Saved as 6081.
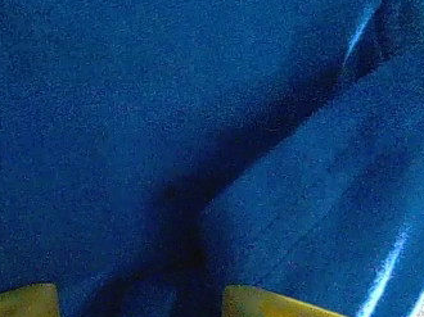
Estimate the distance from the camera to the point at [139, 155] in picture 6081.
102 millimetres
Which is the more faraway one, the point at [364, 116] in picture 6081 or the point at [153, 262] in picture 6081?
the point at [364, 116] in picture 6081
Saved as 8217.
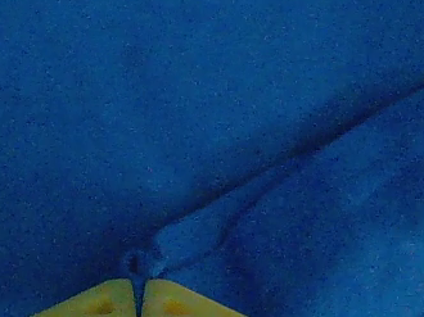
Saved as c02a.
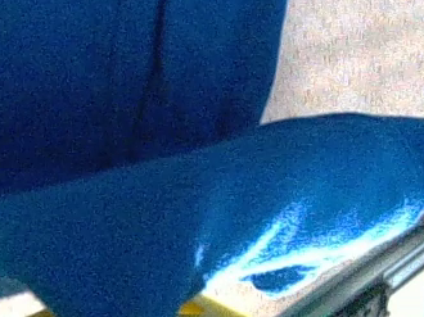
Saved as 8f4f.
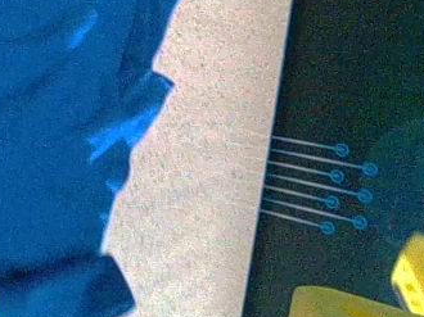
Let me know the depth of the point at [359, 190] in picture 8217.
154 millimetres
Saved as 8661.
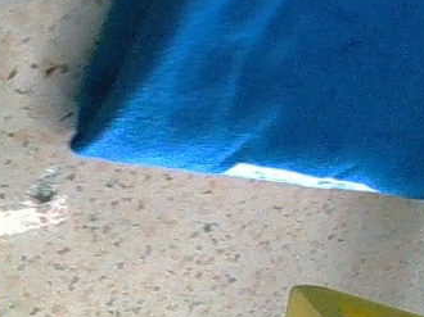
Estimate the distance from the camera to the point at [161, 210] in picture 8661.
162 millimetres
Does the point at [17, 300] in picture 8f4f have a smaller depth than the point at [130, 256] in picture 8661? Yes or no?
no
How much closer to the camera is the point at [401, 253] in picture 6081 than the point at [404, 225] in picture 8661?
178 millimetres
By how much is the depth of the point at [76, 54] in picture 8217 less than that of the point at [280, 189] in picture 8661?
85 millimetres
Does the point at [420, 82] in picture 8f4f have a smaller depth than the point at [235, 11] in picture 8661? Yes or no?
no
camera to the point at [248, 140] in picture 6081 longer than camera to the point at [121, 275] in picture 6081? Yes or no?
yes
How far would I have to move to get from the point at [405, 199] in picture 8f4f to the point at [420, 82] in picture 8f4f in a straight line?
149 millimetres
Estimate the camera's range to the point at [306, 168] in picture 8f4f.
729 millimetres
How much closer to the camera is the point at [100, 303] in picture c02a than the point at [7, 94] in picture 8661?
25 millimetres
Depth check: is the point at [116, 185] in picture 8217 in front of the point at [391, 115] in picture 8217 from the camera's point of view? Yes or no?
yes
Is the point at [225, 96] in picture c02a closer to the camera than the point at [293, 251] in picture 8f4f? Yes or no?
yes
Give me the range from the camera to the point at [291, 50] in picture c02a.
318 millimetres
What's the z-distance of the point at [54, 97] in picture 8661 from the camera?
116 millimetres
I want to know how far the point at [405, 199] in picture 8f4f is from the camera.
686 millimetres
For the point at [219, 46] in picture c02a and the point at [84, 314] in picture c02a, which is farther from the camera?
the point at [219, 46] in picture c02a
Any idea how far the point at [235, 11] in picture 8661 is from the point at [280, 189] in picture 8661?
96 millimetres
